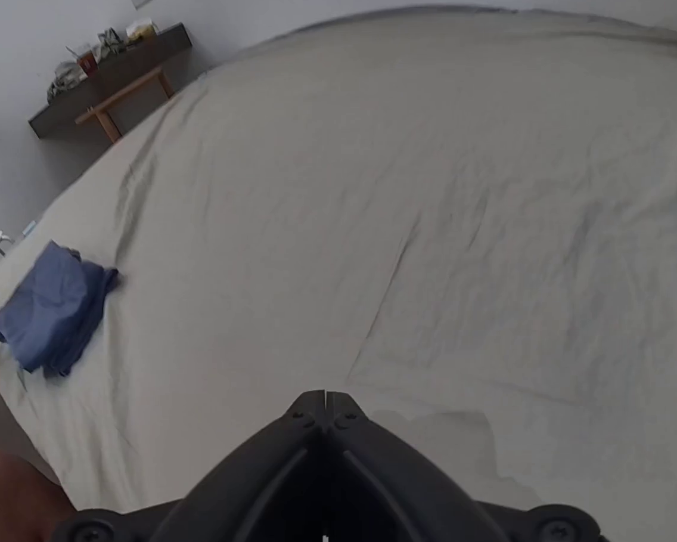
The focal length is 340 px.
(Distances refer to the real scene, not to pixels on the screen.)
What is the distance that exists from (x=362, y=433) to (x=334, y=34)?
1.233 metres

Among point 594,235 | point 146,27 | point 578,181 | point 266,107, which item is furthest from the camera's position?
point 146,27

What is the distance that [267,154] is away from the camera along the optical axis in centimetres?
48.0

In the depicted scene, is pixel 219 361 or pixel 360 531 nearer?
pixel 360 531

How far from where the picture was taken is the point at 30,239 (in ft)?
1.983

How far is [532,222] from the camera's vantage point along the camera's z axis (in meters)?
0.275

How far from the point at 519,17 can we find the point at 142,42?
155.0 cm

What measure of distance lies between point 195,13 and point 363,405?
69.61 inches

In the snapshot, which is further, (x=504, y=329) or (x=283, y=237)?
(x=283, y=237)

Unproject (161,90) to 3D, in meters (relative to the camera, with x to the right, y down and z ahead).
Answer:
(-0.817, -0.835, 1.284)

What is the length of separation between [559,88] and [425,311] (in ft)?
1.523

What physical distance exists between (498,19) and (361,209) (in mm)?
912

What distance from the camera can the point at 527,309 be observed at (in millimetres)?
228

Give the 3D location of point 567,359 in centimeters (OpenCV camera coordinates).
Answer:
(15.7, 6.2, 19.5)

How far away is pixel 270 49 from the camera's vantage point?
107.5 cm

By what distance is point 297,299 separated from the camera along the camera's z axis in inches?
11.40

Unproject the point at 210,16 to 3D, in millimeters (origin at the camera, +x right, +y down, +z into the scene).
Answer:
(-583, -1175, 1203)

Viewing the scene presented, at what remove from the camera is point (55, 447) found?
23.2 centimetres

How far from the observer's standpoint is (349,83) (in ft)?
1.961

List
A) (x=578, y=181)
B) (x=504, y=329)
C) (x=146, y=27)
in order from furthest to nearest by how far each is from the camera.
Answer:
(x=146, y=27) > (x=578, y=181) > (x=504, y=329)

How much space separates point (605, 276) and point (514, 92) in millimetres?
360

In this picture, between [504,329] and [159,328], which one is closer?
[504,329]

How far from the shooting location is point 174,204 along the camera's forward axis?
462 millimetres
